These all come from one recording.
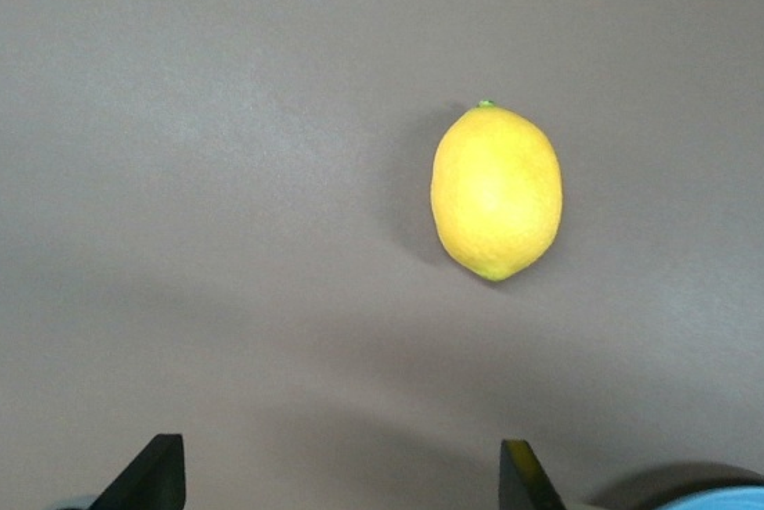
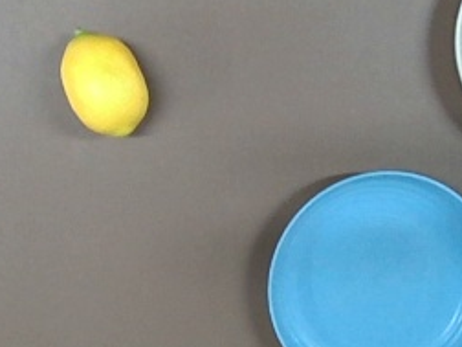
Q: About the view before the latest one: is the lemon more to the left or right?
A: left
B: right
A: B
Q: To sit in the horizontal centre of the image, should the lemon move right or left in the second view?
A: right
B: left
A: A
